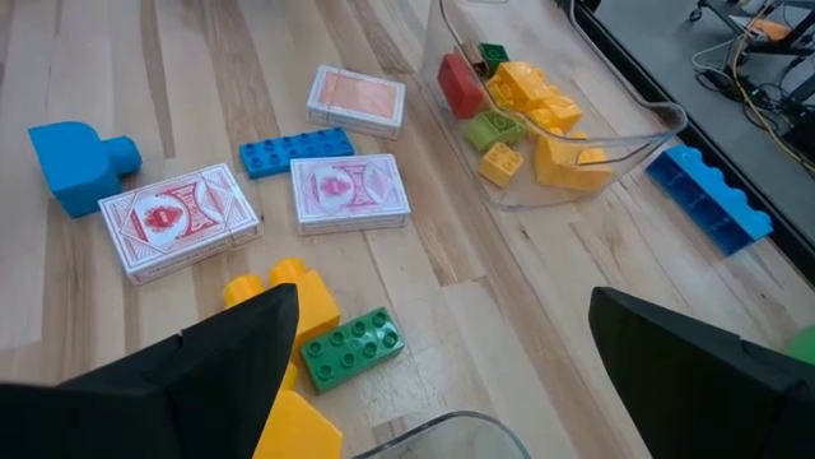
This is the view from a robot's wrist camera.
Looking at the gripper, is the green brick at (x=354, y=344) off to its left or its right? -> left
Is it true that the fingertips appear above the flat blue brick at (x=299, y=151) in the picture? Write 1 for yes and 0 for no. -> 0
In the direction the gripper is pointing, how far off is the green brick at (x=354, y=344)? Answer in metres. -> 0.138
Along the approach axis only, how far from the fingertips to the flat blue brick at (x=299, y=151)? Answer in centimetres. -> 27.3
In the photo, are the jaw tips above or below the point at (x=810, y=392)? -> above
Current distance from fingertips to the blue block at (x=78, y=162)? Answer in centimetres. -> 31.0
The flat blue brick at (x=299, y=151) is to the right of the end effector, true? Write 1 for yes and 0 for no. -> 0
